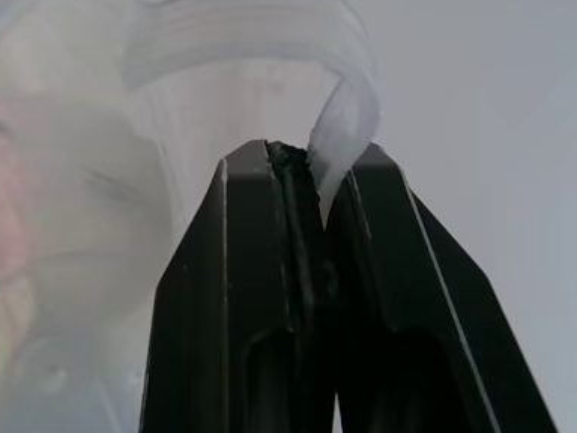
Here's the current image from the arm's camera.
[request] How far into the scene is the spot at pixel column 298, row 217, counting from the camera?
[reply] 7.1 cm
[request] What's the range from the camera to the spot at pixel column 352, row 184?
[reply] 7.1 cm
[request] I'd like the distance from the camera to the spot at pixel column 283, row 232.
[reply] 6.9 cm
